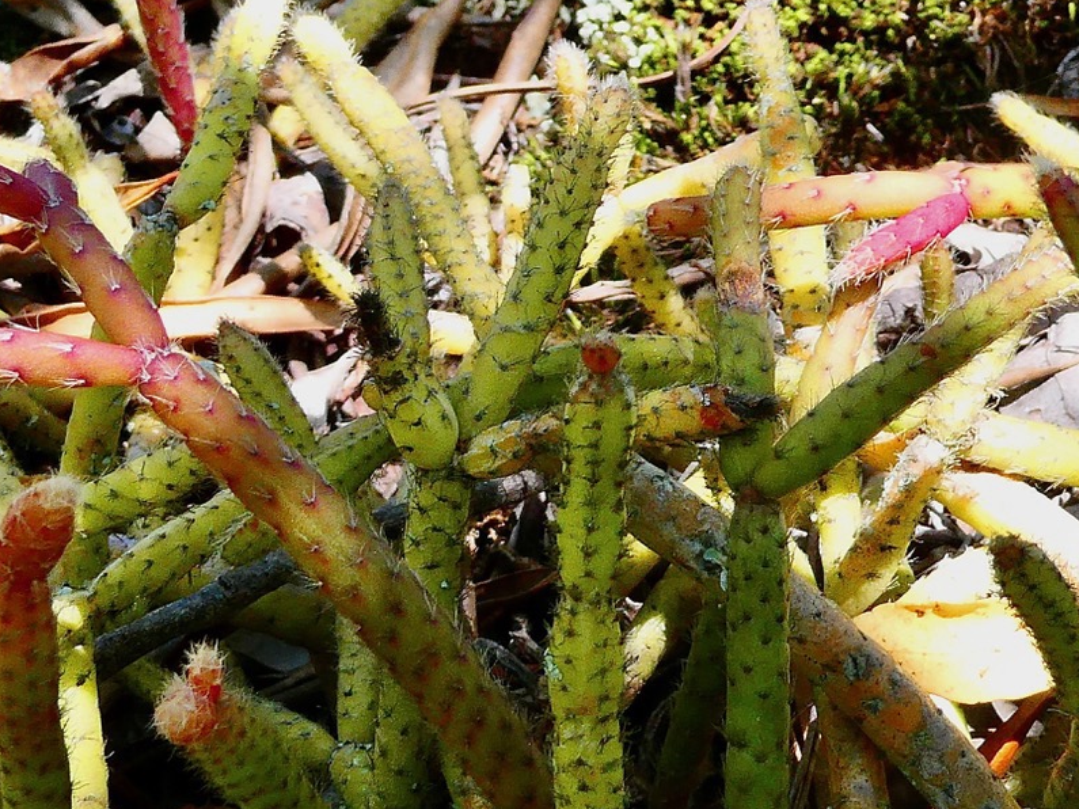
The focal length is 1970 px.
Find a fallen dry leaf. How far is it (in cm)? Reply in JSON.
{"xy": [960, 635], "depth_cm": 33.8}
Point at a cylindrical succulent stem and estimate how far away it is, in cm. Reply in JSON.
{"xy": [589, 637], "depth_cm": 26.4}
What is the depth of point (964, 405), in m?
0.342
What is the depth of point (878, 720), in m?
0.303
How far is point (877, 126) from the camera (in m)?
0.476
